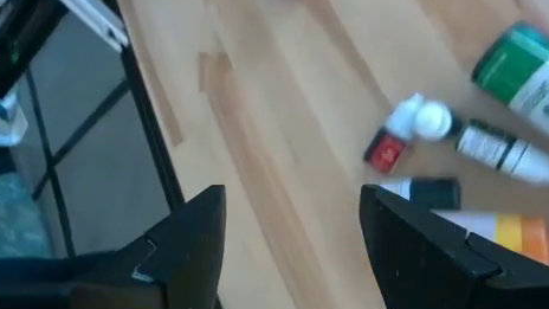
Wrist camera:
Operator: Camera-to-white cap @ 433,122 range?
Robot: 18.1 cm
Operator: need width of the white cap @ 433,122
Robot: 1.9 cm
